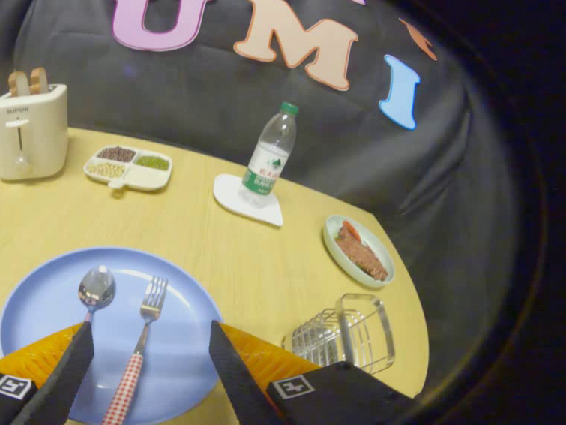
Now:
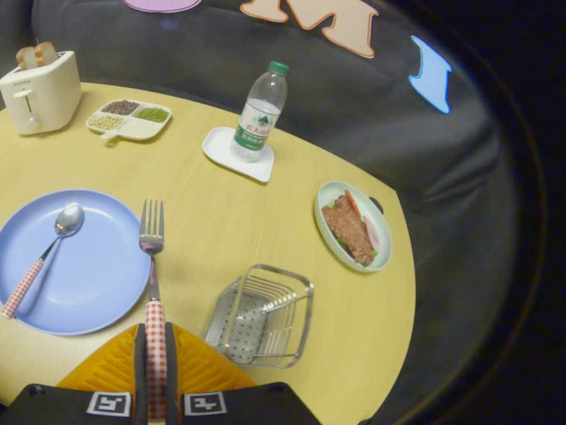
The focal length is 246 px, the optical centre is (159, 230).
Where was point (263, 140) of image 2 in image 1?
[273, 184]
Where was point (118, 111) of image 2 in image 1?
[115, 158]
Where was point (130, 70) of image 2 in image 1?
[114, 117]
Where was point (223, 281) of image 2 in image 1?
[282, 328]
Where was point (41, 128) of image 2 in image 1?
[31, 172]
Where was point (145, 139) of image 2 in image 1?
[155, 189]
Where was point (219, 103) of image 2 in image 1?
[207, 151]
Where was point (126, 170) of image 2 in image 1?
[144, 221]
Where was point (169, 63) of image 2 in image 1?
[156, 109]
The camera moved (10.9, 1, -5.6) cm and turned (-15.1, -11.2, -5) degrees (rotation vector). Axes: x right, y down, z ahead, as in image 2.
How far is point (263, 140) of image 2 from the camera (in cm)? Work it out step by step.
In image 1: (273, 184)
Lens distortion: too large to triangulate
Depth by eye ≈ 38.0 cm
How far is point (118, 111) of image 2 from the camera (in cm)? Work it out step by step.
In image 1: (115, 158)
Lens distortion: too large to triangulate
Depth by eye ≈ 47.9 cm
